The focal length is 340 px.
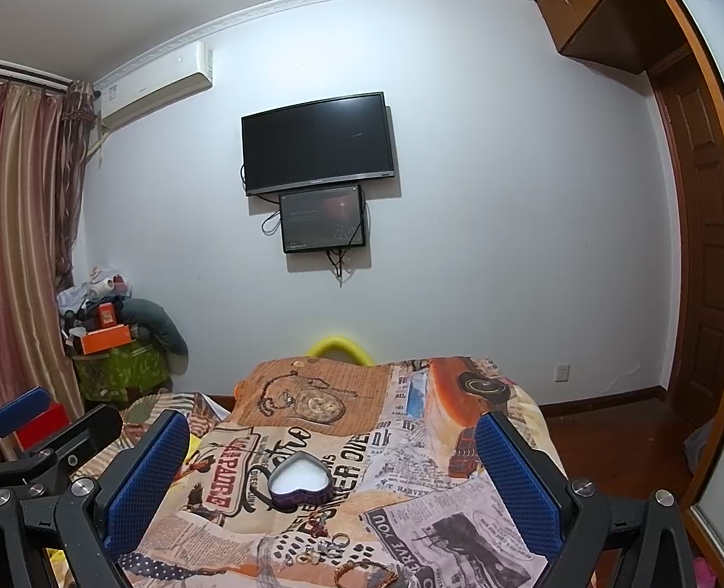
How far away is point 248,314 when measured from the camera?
175.0 centimetres

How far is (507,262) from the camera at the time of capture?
1574mm

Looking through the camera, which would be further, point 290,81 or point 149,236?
point 149,236

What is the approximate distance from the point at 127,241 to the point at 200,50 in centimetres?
128.5

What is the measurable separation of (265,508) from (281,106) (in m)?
1.785

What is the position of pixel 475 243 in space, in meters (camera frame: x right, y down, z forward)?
(0.553, -0.251, 1.580)

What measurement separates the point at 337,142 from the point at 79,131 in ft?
6.185

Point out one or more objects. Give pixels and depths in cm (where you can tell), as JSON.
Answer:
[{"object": "bracelet", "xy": [365, 575]}, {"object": "heart box", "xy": [298, 481], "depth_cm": 47.2}]

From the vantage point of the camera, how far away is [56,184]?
1482mm

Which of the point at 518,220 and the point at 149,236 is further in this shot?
the point at 149,236

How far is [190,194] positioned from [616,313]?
2.497 m

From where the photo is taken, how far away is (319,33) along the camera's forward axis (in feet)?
4.923

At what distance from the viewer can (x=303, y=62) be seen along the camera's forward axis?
1.538 meters

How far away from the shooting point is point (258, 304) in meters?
1.738

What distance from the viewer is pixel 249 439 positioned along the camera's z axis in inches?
25.87

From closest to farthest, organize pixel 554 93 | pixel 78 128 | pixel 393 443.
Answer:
pixel 393 443 < pixel 554 93 < pixel 78 128

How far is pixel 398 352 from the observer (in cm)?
169.5

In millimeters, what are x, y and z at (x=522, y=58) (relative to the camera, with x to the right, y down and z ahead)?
(922, -1319, 1408)
